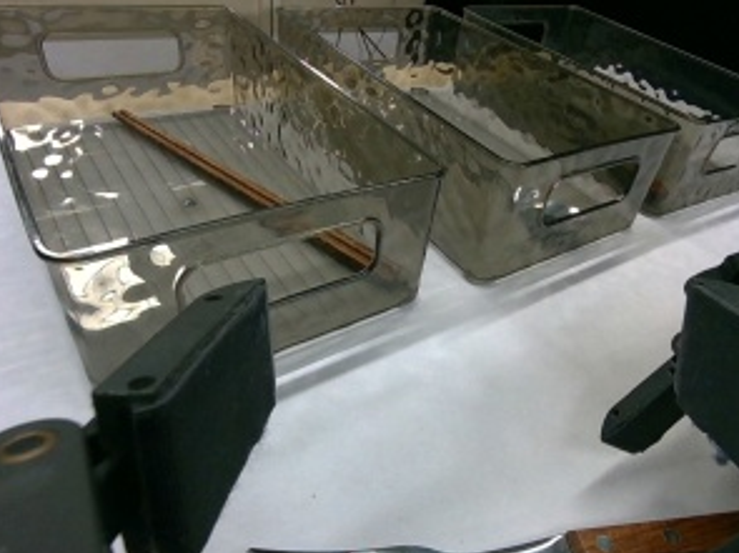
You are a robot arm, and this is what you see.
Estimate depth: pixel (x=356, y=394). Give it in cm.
23.4 cm
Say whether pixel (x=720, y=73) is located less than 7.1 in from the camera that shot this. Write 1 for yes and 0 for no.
0
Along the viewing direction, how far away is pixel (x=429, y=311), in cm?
27.8 cm
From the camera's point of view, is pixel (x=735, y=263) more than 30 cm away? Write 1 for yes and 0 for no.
0
